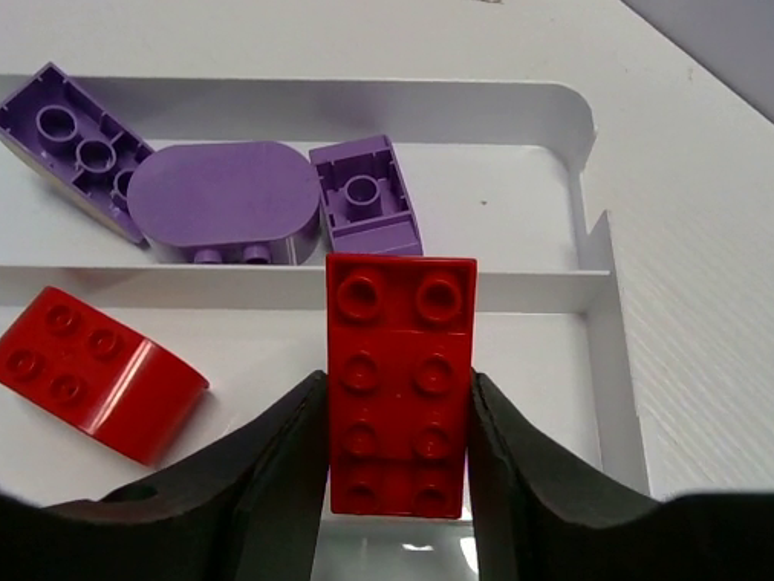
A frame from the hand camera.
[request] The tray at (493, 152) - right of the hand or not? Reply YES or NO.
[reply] YES.
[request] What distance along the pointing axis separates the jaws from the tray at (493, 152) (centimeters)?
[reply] 13.7
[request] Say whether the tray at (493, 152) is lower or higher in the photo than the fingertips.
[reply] Higher.
